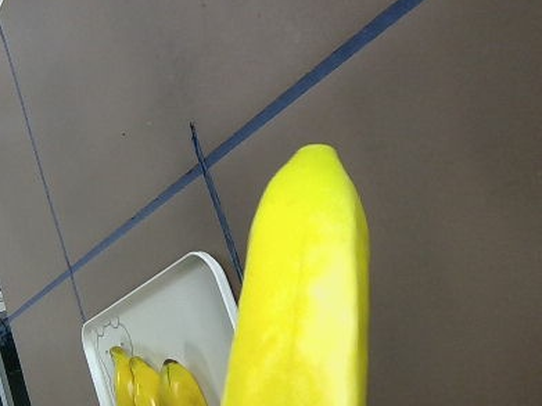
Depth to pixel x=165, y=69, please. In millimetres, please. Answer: 575
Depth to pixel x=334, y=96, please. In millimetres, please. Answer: 418
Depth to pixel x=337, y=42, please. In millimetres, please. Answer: 407
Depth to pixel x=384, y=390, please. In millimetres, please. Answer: 432
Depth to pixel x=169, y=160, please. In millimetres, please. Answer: 598
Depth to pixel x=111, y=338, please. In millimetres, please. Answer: 788
